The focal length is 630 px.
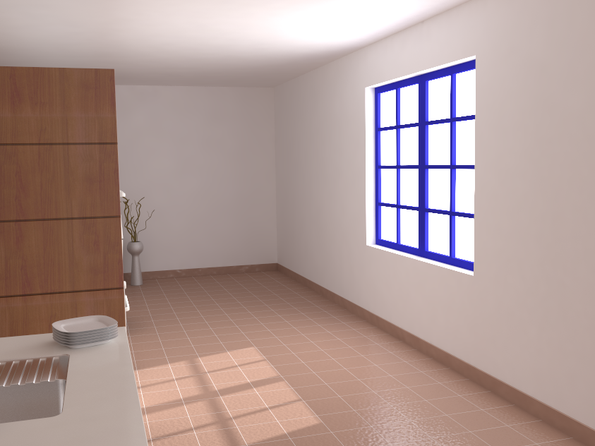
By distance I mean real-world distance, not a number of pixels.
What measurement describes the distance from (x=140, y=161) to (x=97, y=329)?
590cm

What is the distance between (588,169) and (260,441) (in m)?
2.20

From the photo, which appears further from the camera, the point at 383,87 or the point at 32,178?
the point at 383,87

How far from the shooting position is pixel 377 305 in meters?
5.63

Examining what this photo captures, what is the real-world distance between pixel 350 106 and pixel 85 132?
319cm

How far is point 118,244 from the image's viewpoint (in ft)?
11.3

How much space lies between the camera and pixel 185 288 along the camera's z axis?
24.6ft

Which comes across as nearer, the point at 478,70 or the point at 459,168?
the point at 478,70

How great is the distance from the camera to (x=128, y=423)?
165 centimetres

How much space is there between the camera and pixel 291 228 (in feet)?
26.2

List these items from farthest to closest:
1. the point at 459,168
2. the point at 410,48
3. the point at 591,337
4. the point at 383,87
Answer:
the point at 383,87 > the point at 410,48 > the point at 459,168 > the point at 591,337

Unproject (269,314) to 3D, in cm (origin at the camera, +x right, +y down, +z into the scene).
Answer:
(-27, 90, 614)

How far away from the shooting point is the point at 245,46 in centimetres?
544

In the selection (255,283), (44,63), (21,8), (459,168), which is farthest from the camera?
(255,283)

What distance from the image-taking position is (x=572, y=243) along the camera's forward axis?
330cm

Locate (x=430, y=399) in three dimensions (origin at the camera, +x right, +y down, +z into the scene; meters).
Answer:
(0.82, 1.09, 3.90)

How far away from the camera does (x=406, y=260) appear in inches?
199

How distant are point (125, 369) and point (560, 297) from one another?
2392 millimetres

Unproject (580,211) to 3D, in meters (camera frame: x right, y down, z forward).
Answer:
(1.45, -0.06, 3.24)

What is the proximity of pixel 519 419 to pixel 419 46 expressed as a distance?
8.87 ft

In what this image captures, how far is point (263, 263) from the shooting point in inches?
340

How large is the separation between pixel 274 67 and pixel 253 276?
285 centimetres

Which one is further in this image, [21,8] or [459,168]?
[459,168]
